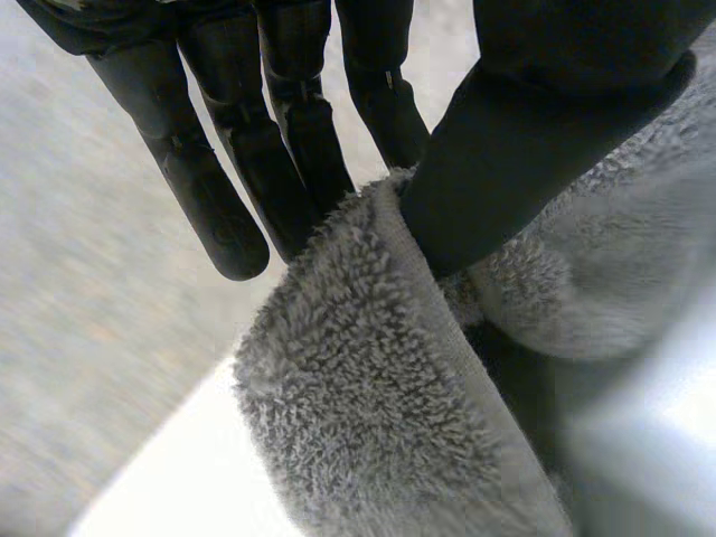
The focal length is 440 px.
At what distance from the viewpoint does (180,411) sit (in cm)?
60.3

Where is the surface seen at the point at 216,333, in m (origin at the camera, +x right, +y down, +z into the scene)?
(-0.206, 0.089, 0.632)

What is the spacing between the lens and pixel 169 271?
1.976 feet

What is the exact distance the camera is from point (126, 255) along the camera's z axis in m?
0.581

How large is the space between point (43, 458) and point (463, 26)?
91.5cm

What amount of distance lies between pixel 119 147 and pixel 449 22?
0.569m

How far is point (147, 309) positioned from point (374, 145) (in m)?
0.421

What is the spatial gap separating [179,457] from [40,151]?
16.16 inches

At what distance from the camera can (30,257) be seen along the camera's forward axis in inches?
21.19

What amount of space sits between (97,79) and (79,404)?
0.421m

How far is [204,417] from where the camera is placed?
0.541m

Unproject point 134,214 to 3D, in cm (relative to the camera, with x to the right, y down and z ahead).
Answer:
(-29.8, -7.7, 58.1)

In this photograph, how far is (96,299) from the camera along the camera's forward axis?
570mm

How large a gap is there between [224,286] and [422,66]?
487mm

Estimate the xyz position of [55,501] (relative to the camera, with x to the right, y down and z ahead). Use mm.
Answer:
(-396, 299, 567)

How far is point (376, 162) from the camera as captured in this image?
716mm

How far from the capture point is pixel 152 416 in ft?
1.987

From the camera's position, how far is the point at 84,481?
22.79 inches
